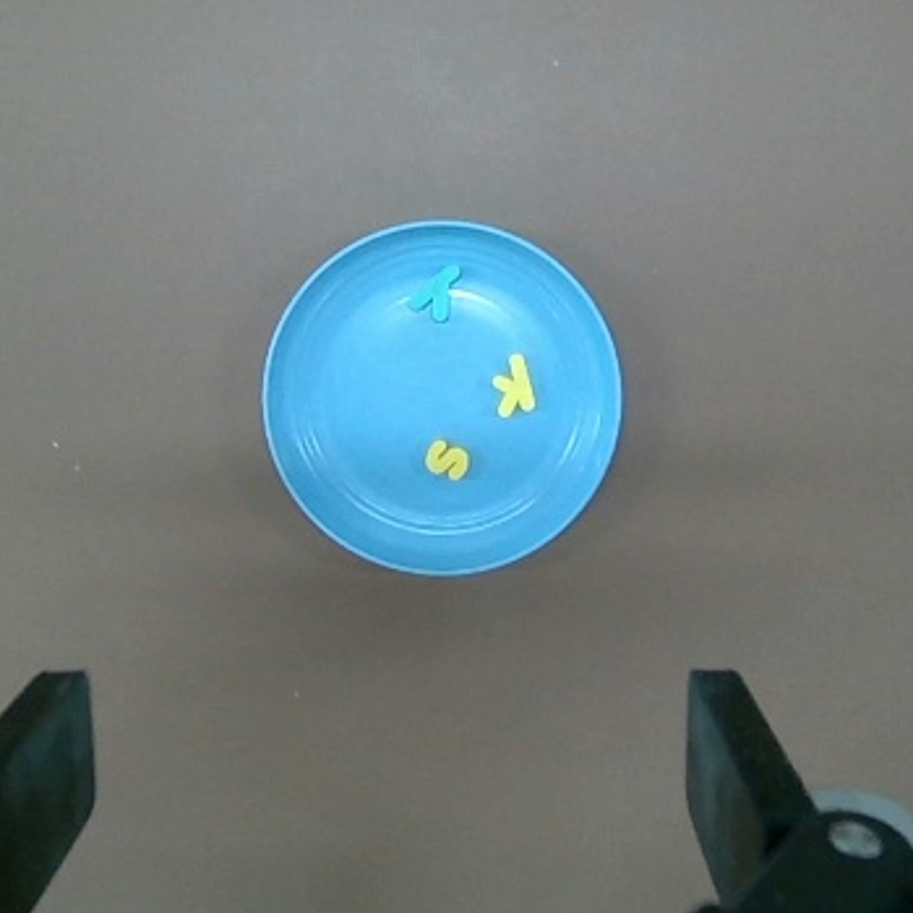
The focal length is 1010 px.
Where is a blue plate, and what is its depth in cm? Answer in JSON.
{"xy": [439, 371], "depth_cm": 57.5}
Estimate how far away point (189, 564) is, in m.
0.59
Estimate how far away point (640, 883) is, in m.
0.60
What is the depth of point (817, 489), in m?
0.59
